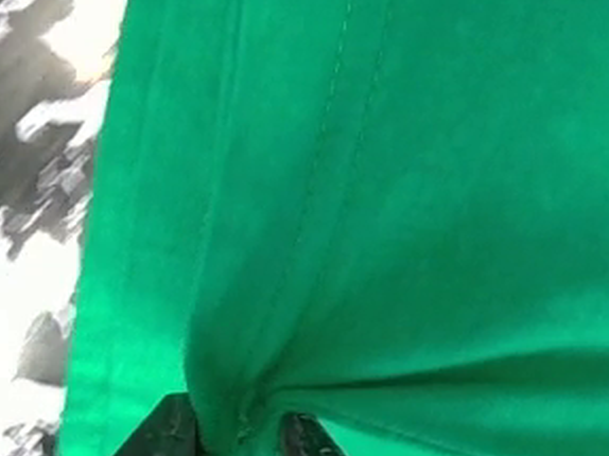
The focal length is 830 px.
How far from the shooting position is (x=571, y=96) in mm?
122

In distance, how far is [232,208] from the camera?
0.139 metres

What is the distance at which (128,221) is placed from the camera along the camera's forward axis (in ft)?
0.487

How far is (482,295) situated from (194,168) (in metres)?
0.052

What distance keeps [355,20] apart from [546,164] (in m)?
0.036

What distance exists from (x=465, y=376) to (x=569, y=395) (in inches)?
0.76

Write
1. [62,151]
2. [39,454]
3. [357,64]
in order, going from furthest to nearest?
[39,454]
[62,151]
[357,64]

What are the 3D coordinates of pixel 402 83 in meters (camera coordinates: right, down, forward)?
(0.014, -0.021, 0.124)

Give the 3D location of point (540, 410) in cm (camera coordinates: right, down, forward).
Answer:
(4.3, 3.4, 15.3)

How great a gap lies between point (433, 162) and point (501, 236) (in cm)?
1.7

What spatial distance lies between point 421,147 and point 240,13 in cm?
3.3

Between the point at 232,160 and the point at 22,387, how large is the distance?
8.4cm

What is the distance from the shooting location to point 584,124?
0.124 meters

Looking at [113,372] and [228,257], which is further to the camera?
[113,372]

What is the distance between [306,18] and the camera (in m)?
0.121

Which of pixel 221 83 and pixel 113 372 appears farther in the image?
pixel 113 372

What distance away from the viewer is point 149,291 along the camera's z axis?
15.5 cm

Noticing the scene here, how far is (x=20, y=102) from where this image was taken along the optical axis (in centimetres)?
14.0

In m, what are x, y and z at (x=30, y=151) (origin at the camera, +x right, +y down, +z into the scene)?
(-0.048, -0.013, 0.145)

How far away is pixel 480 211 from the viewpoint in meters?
0.132

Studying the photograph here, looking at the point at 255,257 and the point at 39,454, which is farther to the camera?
the point at 39,454

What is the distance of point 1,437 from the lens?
19.3 cm

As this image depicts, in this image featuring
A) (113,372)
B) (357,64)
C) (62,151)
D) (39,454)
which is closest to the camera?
(357,64)
